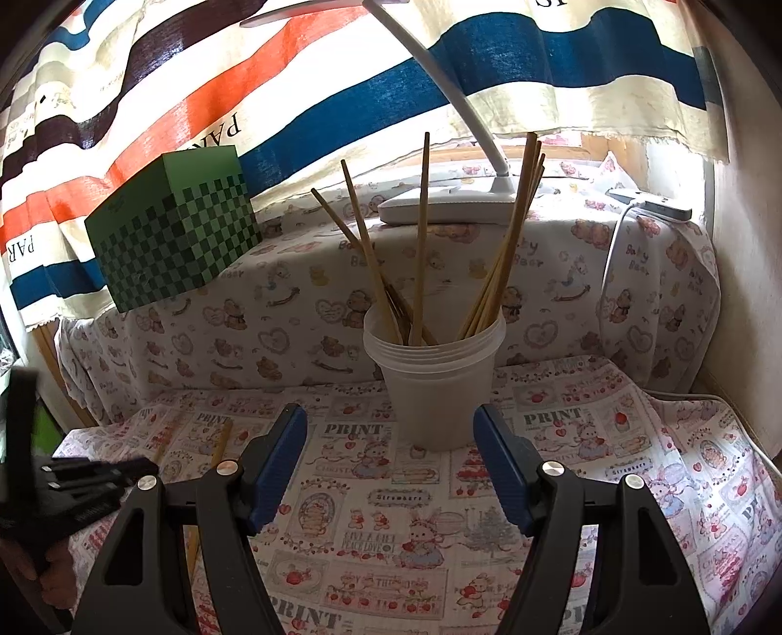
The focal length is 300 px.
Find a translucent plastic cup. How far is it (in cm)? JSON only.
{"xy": [438, 384], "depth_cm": 17.5}
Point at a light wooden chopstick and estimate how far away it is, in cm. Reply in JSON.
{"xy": [221, 444], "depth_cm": 25.3}
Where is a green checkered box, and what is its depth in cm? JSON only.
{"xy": [180, 221], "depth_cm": 20.1}
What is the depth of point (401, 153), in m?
0.286
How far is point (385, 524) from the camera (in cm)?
17.1
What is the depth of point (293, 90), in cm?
25.2
